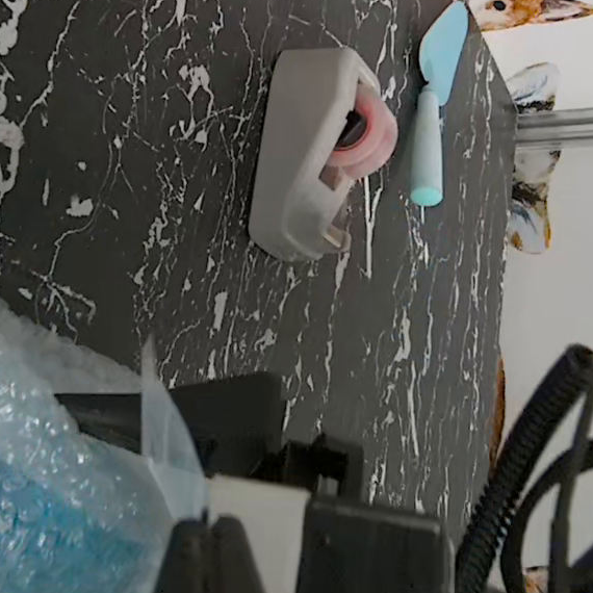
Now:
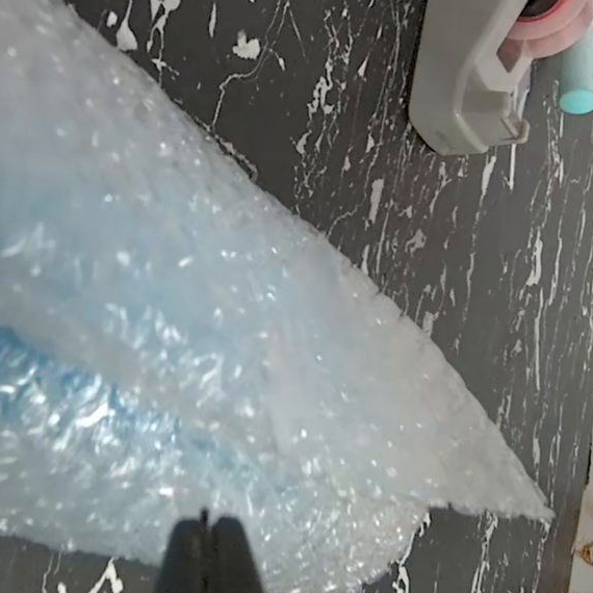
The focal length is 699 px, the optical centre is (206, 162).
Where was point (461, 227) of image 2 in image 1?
[315, 320]
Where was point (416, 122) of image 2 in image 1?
[257, 238]
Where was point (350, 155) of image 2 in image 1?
[190, 277]
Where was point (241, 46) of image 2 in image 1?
[75, 207]
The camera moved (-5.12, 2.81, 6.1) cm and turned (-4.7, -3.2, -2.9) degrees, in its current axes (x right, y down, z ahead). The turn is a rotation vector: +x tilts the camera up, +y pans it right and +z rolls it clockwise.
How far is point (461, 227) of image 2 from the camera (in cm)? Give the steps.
Match in image 1: (315, 320)
Lens distortion: small, but non-square pixels can throw off triangulation
Estimated depth ≈ 39.3 cm
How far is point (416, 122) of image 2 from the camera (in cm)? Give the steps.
Match in image 1: (257, 238)
Lens distortion: small
Without the rotation = (257, 238) rotated by (4.7, 3.2, 2.9) degrees = (294, 184)
Disparity in x = 294 - 416 = -122 px
Pixels from centre = 294 - 206 = 88 px
Depth = (focal length · move right - pixels from centre · move ahead) / disparity = (699 · (-5.12) - 88 · 6.1) / (-122) = (-3578.88 - 536.8) / (-122) = -4115.68 / (-122) = 33.7 cm
